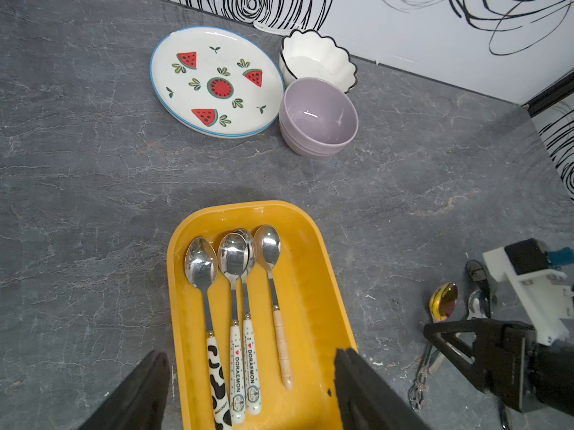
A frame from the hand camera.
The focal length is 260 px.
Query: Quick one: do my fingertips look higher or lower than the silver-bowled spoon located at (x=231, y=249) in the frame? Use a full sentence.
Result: The fingertips are lower in the frame.
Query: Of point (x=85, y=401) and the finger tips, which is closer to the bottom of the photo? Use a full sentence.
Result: Point (x=85, y=401) is nearer the bottom of the photo than the finger tips.
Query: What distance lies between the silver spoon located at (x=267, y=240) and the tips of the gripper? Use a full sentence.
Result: The distance from the fingertips to the silver spoon located at (x=267, y=240) is 21.6 centimetres.
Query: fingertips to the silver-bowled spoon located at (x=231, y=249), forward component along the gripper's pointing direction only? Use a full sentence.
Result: In the gripper's forward direction, the gap from the tips to the silver-bowled spoon located at (x=231, y=249) measures 18.7 centimetres.
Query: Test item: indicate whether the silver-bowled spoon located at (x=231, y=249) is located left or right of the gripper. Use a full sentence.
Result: In this image, the silver-bowled spoon located at (x=231, y=249) sits on the gripper's left.
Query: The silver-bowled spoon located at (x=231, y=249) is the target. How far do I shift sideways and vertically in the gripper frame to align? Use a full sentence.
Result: To center the silver-bowled spoon located at (x=231, y=249) on the tool axis, the gripper moves 2.2 centimetres to the left and 8.0 centimetres down.
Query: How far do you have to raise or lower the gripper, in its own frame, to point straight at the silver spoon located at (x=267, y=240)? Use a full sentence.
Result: The gripper's vertical error to the silver spoon located at (x=267, y=240), expressed in its own frame, is 7.7 centimetres down.
